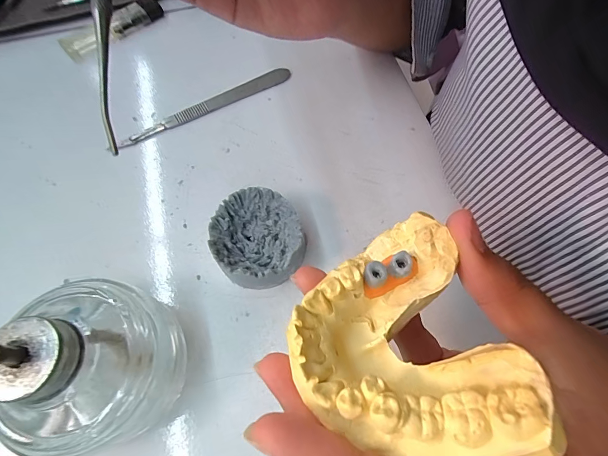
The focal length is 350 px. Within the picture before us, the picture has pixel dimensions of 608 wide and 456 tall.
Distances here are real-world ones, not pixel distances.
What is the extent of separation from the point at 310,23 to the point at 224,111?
0.102 m

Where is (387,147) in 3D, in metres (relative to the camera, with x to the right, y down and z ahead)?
(0.058, -0.056, 0.243)

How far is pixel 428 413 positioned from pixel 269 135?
20.6cm

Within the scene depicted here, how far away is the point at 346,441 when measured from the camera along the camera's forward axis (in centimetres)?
8.1

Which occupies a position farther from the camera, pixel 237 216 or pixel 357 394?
pixel 237 216

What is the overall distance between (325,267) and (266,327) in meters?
0.048

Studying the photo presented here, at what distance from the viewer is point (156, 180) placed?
0.232 meters

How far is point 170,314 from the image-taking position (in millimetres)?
193

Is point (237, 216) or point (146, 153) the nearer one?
point (237, 216)

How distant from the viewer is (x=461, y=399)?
0.259ft

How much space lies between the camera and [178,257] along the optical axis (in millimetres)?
209

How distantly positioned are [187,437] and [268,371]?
0.108 metres

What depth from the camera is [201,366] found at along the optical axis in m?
0.185

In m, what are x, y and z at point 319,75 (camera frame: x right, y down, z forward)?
(0.012, -0.116, 0.267)

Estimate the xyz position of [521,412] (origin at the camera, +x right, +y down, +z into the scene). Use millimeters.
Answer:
(45, 38, 73)

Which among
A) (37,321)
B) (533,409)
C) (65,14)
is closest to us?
(533,409)

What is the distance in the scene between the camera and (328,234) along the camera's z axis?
0.711 feet

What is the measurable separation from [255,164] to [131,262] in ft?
0.324

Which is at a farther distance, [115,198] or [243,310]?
[115,198]

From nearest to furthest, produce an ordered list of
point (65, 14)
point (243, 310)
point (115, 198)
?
point (243, 310)
point (115, 198)
point (65, 14)

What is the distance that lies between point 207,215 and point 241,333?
0.250 feet

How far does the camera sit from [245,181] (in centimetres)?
23.2

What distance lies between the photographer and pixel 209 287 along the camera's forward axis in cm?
20.3
